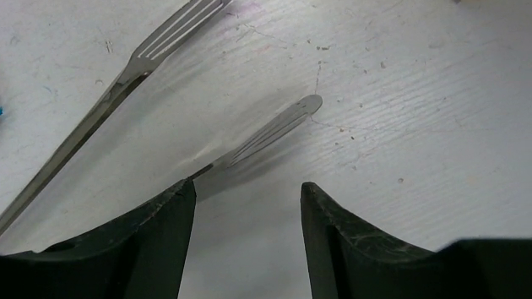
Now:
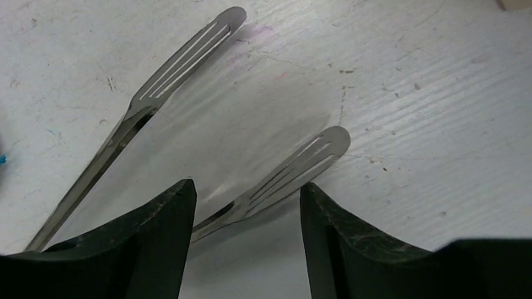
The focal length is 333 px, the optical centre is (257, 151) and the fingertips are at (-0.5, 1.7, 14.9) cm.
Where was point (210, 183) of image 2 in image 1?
[196, 143]
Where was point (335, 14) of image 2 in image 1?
out of view
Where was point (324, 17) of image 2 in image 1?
out of view
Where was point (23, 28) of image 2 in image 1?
out of view
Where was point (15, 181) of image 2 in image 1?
[9, 134]
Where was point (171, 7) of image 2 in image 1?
out of view
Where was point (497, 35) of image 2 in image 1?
[451, 25]
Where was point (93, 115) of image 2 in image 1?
[89, 75]
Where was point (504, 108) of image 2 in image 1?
[454, 89]
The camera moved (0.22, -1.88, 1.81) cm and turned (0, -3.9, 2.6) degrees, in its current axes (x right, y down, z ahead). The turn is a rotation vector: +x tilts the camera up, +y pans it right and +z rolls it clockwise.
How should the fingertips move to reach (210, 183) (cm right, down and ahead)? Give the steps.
Same point in image 1: (196, 143)
Lens distortion: small
Corrected for the turn = (196, 143) rotated by (0, 3.9, -2.6) degrees = (219, 145)
Disparity in y = 145 - 183 = -38 px
Pixels from centre = 145 - 151 = -6 px
Depth = (focal length * move down - pixels from centre * move ahead) / disparity = (333 * (-1.88) - (-6) * 1.81) / (-38) = (-626.04 - (-10.86)) / (-38) = -615.18 / (-38) = 16.2 cm
Right of the camera = (x - centre x) * depth / focal length = (210 - 257) * 16.2 / 333 = -2.3 cm
Down from the camera = (y - centre y) * depth / focal length = (183 - 151) * 16.2 / 333 = 1.6 cm
Offset = (right, down, depth) - fingertips = (-2.3, 1.6, 16.2) - (-0.5, 1.7, 14.9) = (-1.8, -0.1, 1.3) cm
Would closing now pinch that exact spot? maybe
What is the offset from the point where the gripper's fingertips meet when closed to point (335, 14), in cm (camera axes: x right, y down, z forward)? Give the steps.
Same point in image 1: out of view, so can't triangulate
Estimated depth ~ 14.7 cm
Right of the camera = (x - centre x) * depth / focal length = (335 - 257) * 14.7 / 333 = 3.4 cm
Down from the camera = (y - centre y) * depth / focal length = (14 - 151) * 14.7 / 333 = -6.0 cm
Offset = (right, down, depth) - fingertips = (3.4, -6.0, 14.7) - (-0.5, 1.7, 14.9) = (3.9, -7.7, -0.2) cm
Would closing now pinch that exact spot? no
